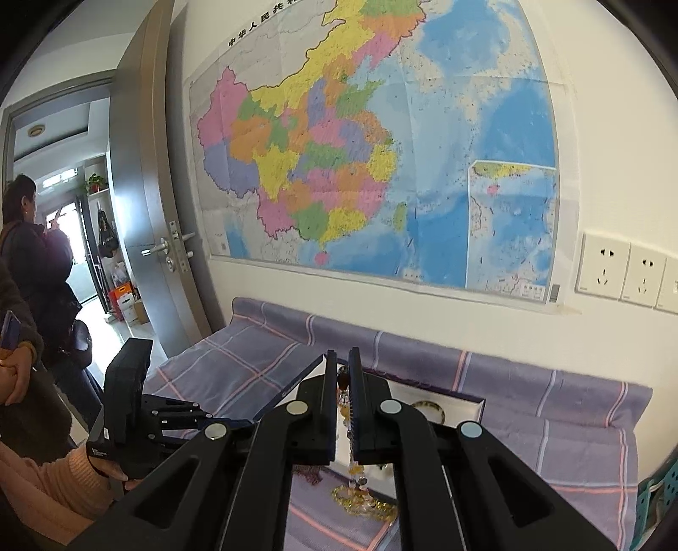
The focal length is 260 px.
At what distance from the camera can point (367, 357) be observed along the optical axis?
0.51 m

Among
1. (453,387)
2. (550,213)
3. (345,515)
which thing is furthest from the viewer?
(453,387)

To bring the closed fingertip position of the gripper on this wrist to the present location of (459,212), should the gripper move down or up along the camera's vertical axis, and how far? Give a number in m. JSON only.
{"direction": "up", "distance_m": 0.152}

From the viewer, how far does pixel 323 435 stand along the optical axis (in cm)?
6.9

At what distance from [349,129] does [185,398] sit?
0.58m

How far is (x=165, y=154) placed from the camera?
1.864 feet

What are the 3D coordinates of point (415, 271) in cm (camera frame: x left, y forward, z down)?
(-12.2, 40.7, -3.5)

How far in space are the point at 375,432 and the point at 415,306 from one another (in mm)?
385

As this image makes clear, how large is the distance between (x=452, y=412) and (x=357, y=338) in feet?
0.78

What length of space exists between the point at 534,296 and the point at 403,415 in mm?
356

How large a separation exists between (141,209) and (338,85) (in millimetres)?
838

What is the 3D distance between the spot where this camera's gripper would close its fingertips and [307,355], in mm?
402

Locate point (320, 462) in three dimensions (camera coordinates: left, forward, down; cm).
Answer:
(0.6, 6.6, 5.1)

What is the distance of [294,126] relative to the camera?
41.6 centimetres

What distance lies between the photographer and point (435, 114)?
284 millimetres

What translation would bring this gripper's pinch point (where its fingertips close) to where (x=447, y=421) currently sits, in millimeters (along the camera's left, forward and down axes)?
(-156, 195, 152)

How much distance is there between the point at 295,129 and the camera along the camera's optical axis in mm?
417

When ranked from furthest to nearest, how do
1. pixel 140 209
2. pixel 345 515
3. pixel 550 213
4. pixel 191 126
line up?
pixel 140 209
pixel 191 126
pixel 550 213
pixel 345 515

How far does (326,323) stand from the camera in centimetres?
55.6

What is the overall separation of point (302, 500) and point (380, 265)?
38.3 cm

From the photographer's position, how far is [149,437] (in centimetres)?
16.1

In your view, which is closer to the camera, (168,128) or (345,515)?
(345,515)

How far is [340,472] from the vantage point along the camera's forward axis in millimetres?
279

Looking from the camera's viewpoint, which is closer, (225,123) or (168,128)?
(225,123)

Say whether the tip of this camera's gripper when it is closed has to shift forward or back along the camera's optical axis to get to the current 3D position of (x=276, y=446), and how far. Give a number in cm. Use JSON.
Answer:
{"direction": "back", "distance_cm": 7.1}

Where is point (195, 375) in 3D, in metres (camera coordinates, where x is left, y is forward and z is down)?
(0.313, 0.478, 0.178)

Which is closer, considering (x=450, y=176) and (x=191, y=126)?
(x=450, y=176)
